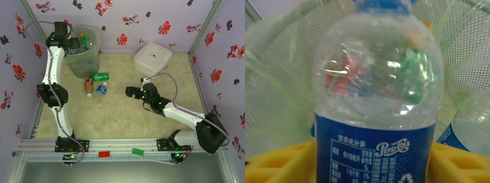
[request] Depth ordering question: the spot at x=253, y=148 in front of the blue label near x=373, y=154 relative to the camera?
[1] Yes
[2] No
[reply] [2] No
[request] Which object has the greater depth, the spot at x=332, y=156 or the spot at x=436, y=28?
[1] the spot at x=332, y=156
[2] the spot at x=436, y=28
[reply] [2] the spot at x=436, y=28
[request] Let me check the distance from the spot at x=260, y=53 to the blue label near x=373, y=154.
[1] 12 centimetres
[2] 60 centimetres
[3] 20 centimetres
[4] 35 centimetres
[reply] [1] 12 centimetres
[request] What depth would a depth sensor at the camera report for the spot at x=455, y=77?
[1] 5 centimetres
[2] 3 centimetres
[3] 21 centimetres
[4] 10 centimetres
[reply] [3] 21 centimetres
